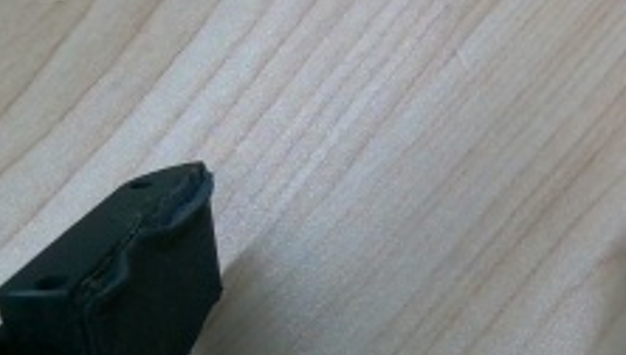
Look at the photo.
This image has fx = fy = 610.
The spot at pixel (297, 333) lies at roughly 101 mm from the camera.
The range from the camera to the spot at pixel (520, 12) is 124 mm.
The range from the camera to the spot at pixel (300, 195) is 113 mm.
